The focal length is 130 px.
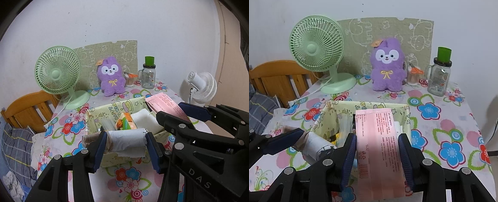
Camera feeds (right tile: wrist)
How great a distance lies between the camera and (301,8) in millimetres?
492

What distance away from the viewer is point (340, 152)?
8.9cm

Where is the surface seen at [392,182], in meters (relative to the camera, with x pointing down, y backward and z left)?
(0.070, -0.096, -0.016)

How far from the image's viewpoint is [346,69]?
0.667 metres

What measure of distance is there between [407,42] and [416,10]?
0.494 ft

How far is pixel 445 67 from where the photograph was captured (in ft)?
1.355

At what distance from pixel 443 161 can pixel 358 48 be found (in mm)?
567

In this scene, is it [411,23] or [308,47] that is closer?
[308,47]

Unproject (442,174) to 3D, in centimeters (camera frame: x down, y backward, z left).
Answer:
(4.3, -6.1, -4.0)

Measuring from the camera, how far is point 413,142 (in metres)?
0.321

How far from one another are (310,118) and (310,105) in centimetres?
7.8

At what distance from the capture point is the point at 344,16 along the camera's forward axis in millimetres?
506

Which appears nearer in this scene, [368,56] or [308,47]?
[308,47]

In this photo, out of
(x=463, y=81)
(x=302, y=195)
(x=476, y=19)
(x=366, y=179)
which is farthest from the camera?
(x=463, y=81)

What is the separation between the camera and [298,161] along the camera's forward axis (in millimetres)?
283

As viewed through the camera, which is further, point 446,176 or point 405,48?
point 405,48

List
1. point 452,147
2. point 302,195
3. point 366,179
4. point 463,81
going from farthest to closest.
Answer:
1. point 463,81
2. point 452,147
3. point 366,179
4. point 302,195

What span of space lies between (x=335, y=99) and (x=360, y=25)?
0.343 meters

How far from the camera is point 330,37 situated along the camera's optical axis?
14.63 inches

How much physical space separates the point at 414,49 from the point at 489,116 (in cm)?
66.5

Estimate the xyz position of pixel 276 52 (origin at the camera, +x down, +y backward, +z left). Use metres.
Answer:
(-0.333, -0.682, 0.669)

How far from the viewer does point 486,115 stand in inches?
24.18

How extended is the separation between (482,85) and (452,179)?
0.717 meters
